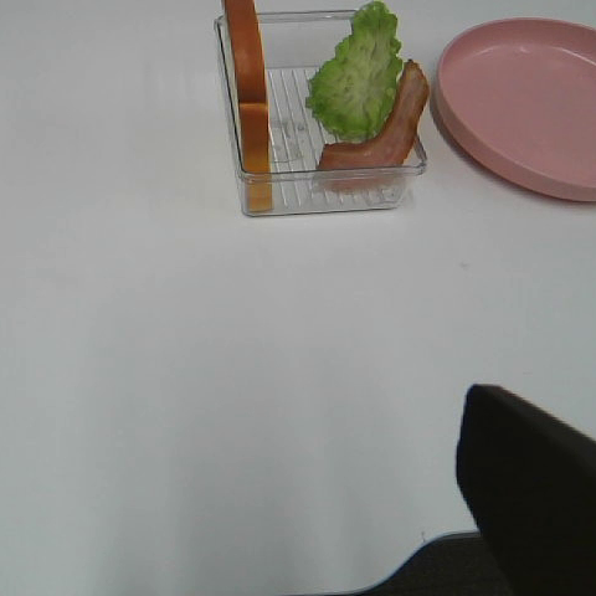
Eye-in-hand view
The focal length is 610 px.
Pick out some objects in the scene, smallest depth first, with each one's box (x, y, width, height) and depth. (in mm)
green lettuce: [307, 0, 95, 142], 522 mm
clear plastic basket: [215, 10, 212, 206], 549 mm

